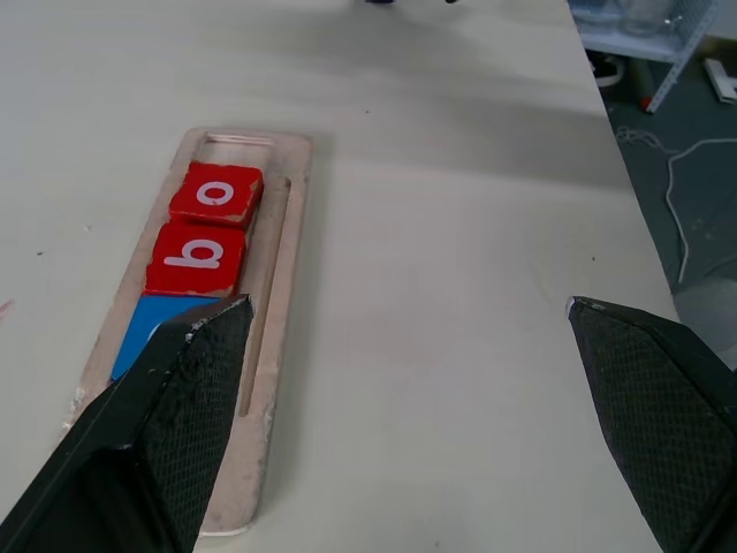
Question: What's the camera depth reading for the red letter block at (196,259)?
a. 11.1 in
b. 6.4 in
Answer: b. 6.4 in

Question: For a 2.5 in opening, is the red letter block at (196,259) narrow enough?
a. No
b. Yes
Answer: b. Yes

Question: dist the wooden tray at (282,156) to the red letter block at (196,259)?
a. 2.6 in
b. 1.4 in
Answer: a. 2.6 in

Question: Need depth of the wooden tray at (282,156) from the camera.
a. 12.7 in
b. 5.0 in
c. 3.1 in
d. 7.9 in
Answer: d. 7.9 in

